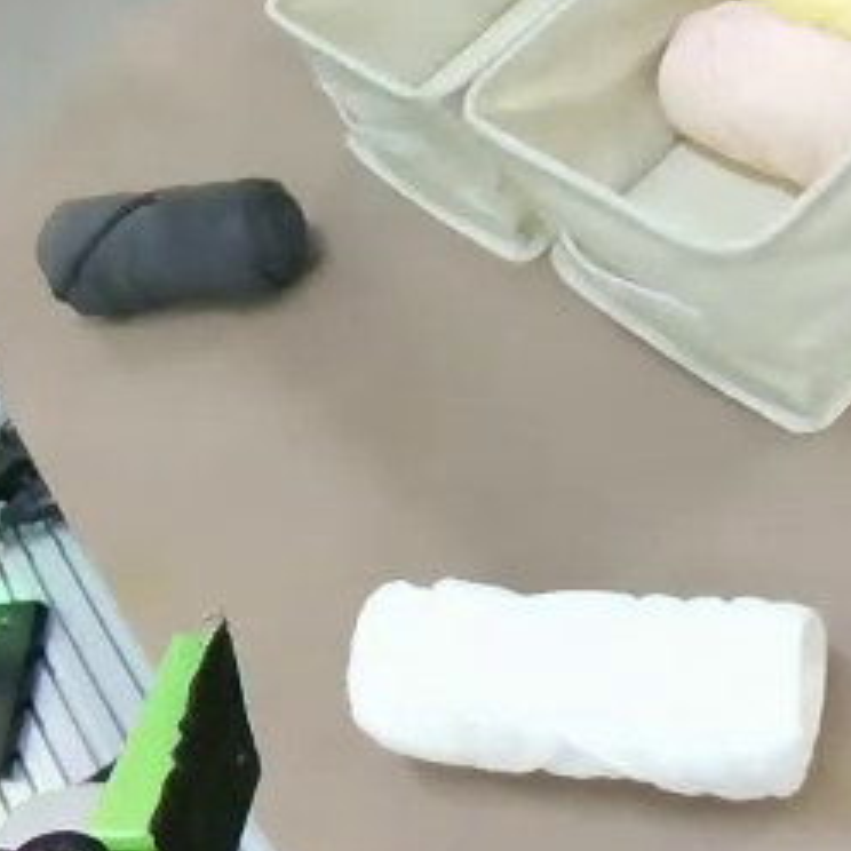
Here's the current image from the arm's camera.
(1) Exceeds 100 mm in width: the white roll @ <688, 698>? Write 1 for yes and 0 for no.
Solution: 0
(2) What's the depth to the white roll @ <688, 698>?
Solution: 474 mm
